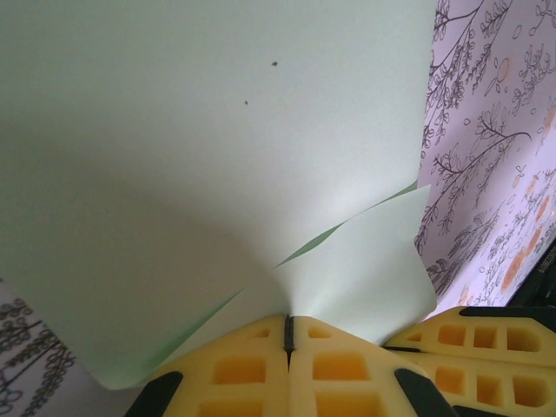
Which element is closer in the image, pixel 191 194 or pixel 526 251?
pixel 191 194

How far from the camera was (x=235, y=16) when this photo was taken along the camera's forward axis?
56 mm

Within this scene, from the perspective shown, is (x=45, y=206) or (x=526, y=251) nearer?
(x=45, y=206)

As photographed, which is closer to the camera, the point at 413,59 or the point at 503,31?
the point at 413,59

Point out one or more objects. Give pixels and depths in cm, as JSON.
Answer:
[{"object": "paper plane", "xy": [217, 156], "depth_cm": 6.3}]

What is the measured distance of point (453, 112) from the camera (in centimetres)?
11.6

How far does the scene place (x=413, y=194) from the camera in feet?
0.38

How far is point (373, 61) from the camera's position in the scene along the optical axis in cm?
8.1

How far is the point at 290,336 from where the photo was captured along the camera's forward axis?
3.01 inches

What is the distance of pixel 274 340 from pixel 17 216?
0.05m

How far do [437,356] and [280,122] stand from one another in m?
0.12

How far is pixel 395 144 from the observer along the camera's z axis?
10.0 centimetres

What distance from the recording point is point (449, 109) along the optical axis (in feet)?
0.37

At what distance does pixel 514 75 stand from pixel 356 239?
0.350 feet

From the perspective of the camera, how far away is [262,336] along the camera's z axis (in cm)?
7.8

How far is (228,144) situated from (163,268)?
26mm

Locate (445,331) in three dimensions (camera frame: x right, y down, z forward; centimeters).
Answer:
(6.9, 5.1, 14.1)

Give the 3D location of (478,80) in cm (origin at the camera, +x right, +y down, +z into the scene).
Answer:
(7.1, -4.6, 12.0)
